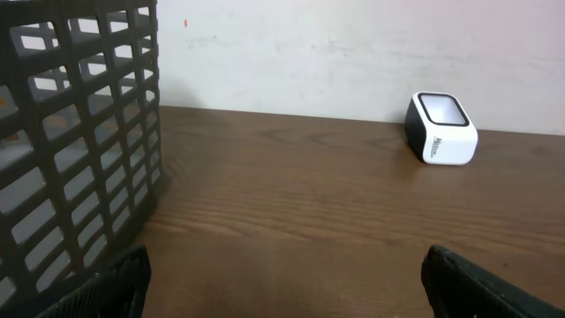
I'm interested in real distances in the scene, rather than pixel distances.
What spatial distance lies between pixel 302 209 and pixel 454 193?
23.1 centimetres

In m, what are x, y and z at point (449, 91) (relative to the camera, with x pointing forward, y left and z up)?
(0.578, -0.336, 0.139)

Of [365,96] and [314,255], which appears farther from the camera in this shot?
[365,96]

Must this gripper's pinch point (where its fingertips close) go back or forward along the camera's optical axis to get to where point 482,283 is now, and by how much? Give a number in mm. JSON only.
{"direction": "back", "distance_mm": 27}

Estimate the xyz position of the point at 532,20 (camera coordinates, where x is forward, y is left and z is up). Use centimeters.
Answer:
(50.9, -44.4, 24.9)

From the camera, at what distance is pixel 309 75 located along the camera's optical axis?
1.865ft

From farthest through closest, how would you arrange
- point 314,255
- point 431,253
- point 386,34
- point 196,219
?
point 386,34, point 196,219, point 314,255, point 431,253

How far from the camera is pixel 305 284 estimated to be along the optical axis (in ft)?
0.91

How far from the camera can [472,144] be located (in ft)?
1.49

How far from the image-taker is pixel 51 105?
0.515 ft

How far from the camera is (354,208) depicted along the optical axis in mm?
375

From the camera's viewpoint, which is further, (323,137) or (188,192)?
(323,137)

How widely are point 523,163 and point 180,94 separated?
0.67m

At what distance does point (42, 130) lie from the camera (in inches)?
6.02

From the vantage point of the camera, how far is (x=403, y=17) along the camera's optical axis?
509mm

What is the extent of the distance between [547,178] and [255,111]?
53.4cm

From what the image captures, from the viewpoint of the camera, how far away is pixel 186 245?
30.8 cm

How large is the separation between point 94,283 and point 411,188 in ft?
1.37

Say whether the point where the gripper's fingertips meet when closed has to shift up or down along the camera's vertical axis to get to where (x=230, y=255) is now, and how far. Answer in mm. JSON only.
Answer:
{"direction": "down", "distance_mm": 67}

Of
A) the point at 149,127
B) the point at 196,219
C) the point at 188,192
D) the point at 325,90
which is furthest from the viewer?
the point at 325,90

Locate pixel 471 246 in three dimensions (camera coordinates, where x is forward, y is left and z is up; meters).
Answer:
(0.331, -0.218, -0.100)

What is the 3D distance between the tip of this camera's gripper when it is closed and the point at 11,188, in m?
0.16

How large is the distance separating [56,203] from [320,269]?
228 mm

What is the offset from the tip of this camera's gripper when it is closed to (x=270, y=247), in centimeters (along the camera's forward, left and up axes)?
(21.7, 1.4, -6.2)

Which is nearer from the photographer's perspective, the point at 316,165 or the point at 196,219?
the point at 196,219

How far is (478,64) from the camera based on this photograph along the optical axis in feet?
1.81

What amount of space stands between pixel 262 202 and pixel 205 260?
0.11m
